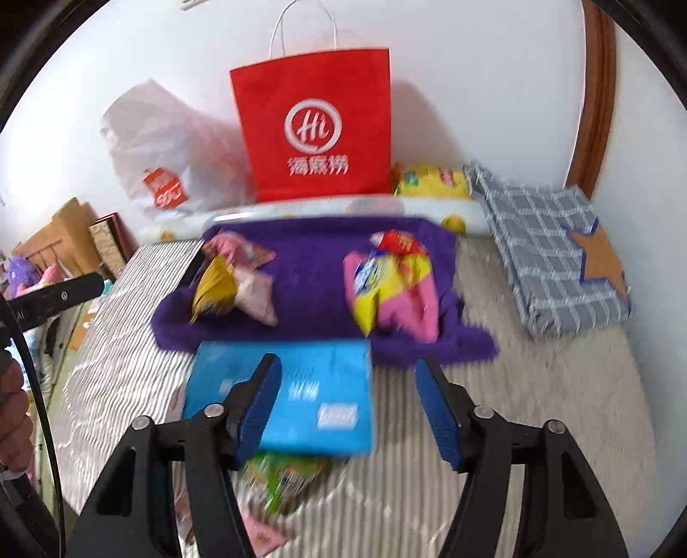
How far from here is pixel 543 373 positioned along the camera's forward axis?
0.741 feet

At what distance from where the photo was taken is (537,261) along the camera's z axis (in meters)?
0.286

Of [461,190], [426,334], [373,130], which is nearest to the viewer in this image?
[426,334]

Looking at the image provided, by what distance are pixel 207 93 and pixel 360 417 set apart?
59.9cm

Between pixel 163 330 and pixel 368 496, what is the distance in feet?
0.900

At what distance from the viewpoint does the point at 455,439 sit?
6.6cm

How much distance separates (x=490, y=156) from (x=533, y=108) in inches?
6.19

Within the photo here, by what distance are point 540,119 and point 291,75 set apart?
48.9 cm

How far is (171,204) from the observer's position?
38.7 cm

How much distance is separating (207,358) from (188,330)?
0.080 metres

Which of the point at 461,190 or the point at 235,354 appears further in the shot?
the point at 461,190

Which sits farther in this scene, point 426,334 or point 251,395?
point 426,334

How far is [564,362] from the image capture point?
0.229 meters

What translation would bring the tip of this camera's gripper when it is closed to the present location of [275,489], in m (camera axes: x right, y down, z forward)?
(-0.053, 0.103, 0.014)

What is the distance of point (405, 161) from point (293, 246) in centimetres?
29.1

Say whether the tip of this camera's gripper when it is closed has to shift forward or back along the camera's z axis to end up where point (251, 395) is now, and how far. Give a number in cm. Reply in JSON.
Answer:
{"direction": "back", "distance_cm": 4.8}

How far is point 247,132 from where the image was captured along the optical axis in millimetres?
335

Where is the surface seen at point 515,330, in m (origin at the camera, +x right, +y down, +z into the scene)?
(0.197, 0.045, 0.266)

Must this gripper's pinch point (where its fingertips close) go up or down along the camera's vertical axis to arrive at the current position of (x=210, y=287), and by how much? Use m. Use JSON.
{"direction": "up", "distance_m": 0.041}

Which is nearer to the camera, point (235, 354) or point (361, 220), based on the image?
point (235, 354)

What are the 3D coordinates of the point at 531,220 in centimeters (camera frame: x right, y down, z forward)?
(29.0, -11.4, 33.8)

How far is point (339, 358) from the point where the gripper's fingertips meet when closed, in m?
0.071

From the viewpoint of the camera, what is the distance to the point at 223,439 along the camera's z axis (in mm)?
63

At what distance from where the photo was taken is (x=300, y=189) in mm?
410

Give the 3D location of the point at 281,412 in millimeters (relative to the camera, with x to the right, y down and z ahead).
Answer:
(-48, 85, 170)

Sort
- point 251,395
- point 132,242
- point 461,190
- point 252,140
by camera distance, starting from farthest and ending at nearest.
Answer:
1. point 132,242
2. point 461,190
3. point 252,140
4. point 251,395

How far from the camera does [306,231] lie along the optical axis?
0.378 meters
